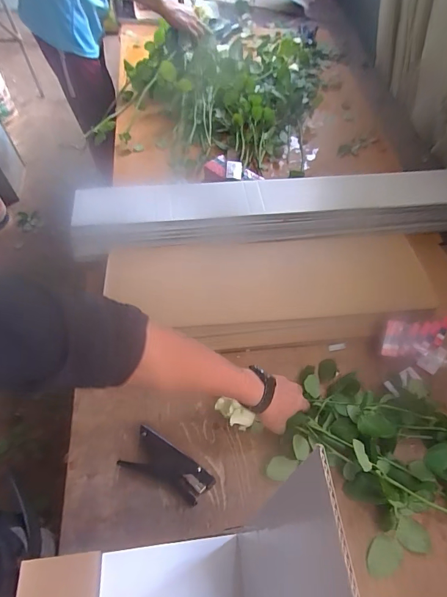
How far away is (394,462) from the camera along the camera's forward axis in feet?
1.855

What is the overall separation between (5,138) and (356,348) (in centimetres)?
200.6

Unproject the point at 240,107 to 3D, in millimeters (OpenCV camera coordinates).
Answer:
(59, -513, 1121)

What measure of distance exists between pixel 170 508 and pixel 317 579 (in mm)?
247

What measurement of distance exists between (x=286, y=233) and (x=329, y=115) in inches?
22.91

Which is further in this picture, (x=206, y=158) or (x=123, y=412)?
(x=206, y=158)

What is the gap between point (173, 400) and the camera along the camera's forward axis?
0.653m

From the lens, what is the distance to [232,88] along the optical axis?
1.134 m

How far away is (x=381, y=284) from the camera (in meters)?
0.767

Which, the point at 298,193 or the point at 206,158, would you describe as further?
the point at 206,158

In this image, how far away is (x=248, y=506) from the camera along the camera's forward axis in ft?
1.771

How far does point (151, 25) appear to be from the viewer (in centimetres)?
138.8

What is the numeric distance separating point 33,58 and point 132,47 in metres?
1.246

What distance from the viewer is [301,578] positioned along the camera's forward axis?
404 mm

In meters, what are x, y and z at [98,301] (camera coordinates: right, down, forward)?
(-0.123, 0.008, 0.393)

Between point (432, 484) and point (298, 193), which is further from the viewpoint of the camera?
point (298, 193)

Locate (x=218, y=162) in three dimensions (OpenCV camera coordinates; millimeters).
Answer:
(-4, -338, 1032)

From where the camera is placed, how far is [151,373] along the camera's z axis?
427 mm

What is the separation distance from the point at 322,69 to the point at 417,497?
143.8 cm

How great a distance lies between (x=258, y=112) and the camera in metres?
1.137

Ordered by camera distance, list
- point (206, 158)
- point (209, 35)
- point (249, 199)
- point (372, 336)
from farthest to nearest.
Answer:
point (209, 35) > point (206, 158) > point (249, 199) > point (372, 336)

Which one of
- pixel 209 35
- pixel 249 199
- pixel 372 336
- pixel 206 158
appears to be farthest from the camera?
pixel 209 35

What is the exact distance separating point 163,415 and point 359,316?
1.386 feet
